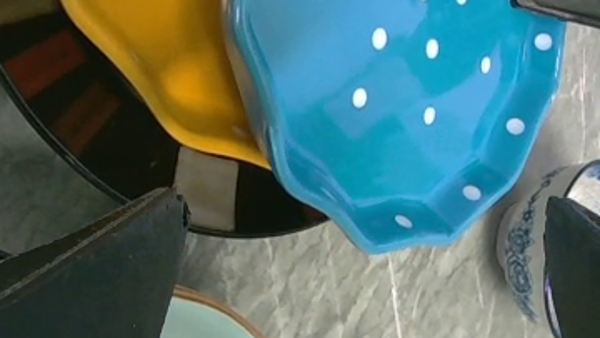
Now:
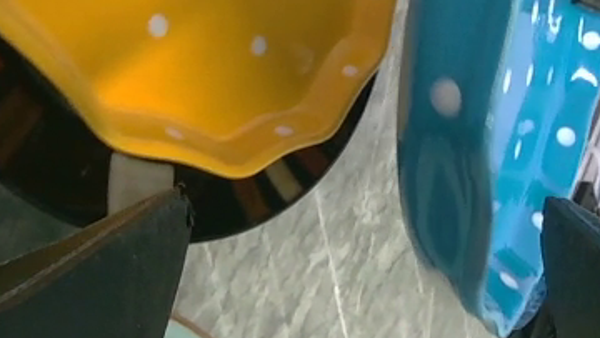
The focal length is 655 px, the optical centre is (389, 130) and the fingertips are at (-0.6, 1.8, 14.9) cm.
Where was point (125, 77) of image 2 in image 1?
[195, 76]
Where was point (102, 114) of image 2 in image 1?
[171, 109]
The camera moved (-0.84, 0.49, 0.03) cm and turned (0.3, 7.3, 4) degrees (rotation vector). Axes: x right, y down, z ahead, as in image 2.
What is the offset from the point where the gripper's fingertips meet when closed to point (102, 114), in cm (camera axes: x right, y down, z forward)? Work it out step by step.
In image 1: (171, 109)
Lens distortion: small
With the camera's turn undone = (171, 109) rotated by (-0.3, -7.3, -4) degrees = (73, 130)
Disparity in x = 73 - 102 = -29 px
Pixels from centre = 73 - 389 = -316 px
Depth = (focal length × move right - pixels from centre × move ahead) / disparity = (655 × (-0.84) - (-316) × 0.03) / (-29) = (-550.2 - (-9.48)) / (-29) = -540.72 / (-29) = 18.6 cm
Right of the camera = (x - centre x) × depth / focal length = (102 - 389) × 18.6 / 655 = -8.1 cm
Down from the camera = (y - centre y) × depth / focal length = (114 - 130) × 18.6 / 655 = -0.5 cm
Offset = (right, down, depth) - fingertips = (-8.1, -0.5, 18.6) - (-0.6, 1.8, 14.9) = (-7.5, -2.3, 3.7) cm
Between the fingers? no
